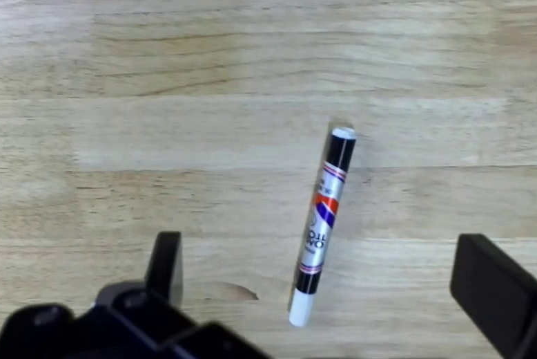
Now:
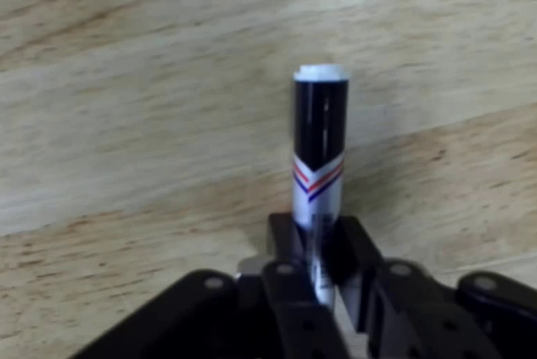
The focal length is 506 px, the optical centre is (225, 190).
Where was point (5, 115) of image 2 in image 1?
[166, 114]
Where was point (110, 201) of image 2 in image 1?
[204, 165]
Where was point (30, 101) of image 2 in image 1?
[180, 111]
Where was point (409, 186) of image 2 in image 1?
[349, 192]
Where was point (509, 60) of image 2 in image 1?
[409, 144]
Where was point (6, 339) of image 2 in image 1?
[136, 220]
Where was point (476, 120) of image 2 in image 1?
[388, 168]
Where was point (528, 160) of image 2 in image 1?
[409, 193]
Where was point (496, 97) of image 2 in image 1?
[400, 160]
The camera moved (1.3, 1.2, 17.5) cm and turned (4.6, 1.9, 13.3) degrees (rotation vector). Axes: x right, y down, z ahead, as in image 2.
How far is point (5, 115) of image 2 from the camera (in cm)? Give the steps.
Same point in image 1: (166, 114)
Lens distortion: small
With the camera's turn undone = (166, 114) rotated by (-4.6, -1.9, -13.3) degrees = (138, 172)
Shift in x = 138 − 5 = 133 px
Pixels from centre = 138 − 225 = -87 px
Depth = (focal length × move right − pixels from centre × move ahead) / shift = (506 × 1.3 − (-87) × 17.5) / 133 = (657.8 − (-1522.5)) / 133 = 2180.3 / 133 = 16.4 cm
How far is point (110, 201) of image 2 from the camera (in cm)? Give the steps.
Same point in image 1: (204, 165)
Lens distortion: small
With the camera's turn undone = (204, 165) rotated by (-4.6, -1.9, -13.3) degrees = (187, 213)
Shift in x = 187 − 110 = 77 px
Pixels from centre = 187 − 225 = -38 px
Depth = (focal length × move right − pixels from centre × move ahead) / shift = (506 × 1.3 − (-38) × 17.5) / 77 = (657.8 − (-665)) / 77 = 1322.8 / 77 = 17.2 cm
